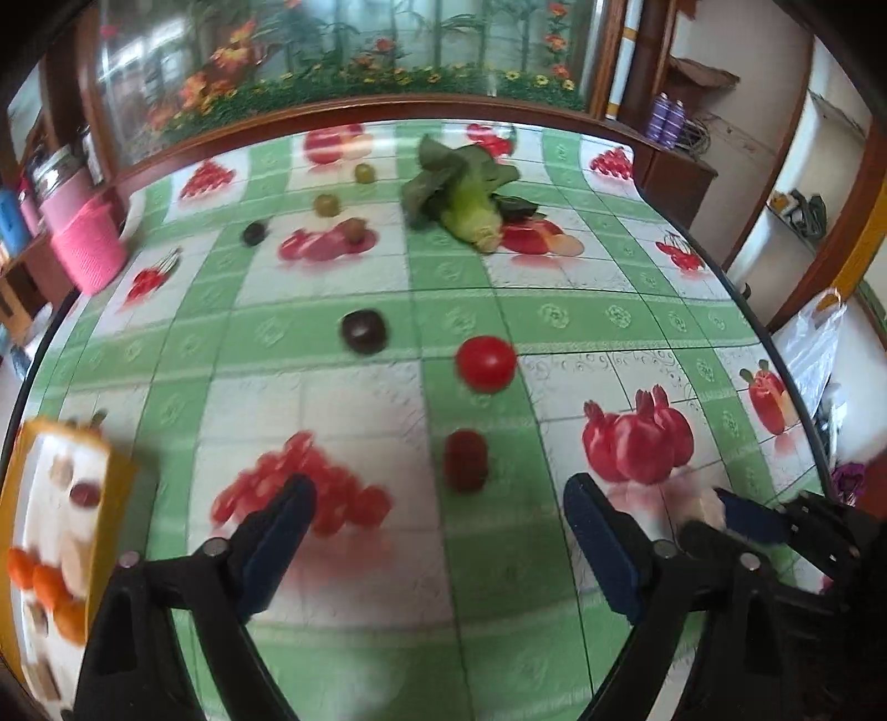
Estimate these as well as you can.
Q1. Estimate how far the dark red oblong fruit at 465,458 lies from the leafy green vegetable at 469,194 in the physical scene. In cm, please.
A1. 20.7 cm.

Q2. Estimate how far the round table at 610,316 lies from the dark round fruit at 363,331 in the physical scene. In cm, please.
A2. 17.9 cm.

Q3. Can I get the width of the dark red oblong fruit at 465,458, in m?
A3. 0.021 m.

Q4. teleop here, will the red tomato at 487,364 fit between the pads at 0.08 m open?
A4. Yes.

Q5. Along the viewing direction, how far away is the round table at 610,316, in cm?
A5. 23.1 cm.

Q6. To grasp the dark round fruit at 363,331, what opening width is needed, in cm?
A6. 2.6 cm.

